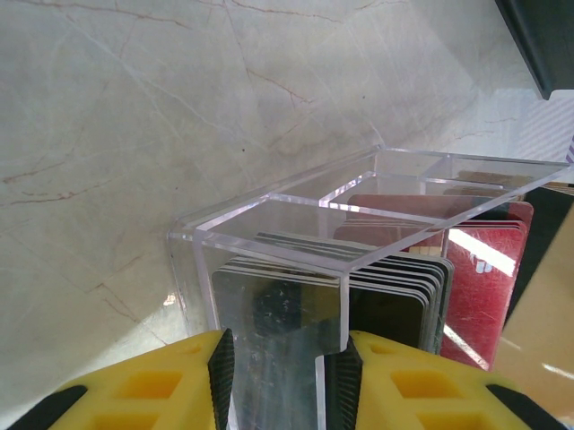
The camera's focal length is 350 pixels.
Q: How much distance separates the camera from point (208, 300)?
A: 10.0 cm from the camera.
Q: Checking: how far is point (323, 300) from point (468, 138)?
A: That's roughly 17.7 cm.
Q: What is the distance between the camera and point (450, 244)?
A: Roughly 10.2 cm.
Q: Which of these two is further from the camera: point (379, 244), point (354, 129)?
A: That's point (354, 129).
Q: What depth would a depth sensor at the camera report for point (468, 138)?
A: 20.8 cm or so.
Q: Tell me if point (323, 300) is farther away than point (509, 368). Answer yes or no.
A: No
